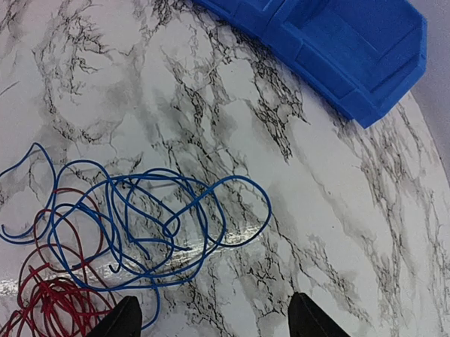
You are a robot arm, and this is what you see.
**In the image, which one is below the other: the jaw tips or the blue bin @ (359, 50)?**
The jaw tips.

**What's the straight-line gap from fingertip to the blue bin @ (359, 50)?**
41.8 cm.

